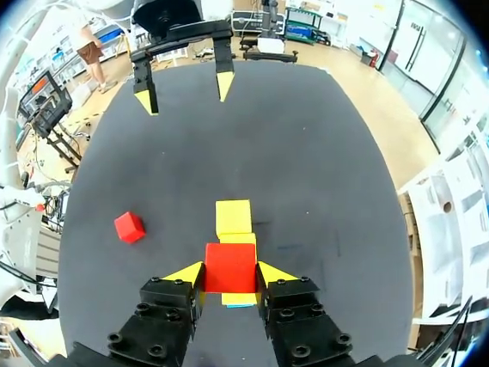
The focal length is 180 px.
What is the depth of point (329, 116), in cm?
33.7
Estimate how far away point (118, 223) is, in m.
0.21
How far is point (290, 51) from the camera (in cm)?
206.8
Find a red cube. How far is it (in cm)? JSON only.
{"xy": [129, 225], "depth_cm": 21.4}
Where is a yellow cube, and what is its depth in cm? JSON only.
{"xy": [234, 219], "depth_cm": 15.6}
